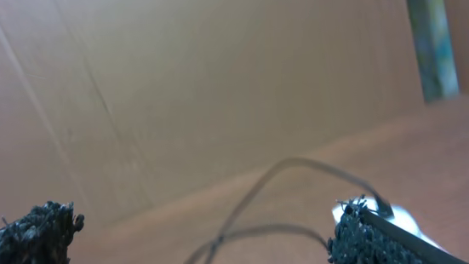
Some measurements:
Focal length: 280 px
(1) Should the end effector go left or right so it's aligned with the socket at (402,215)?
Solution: Going by the photo, right.
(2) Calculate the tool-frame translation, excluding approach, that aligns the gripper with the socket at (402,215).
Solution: Move the gripper 20.2 centimeters to the right and 14.2 centimeters down.
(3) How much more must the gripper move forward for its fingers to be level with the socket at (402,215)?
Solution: It's 14.6 centimeters.
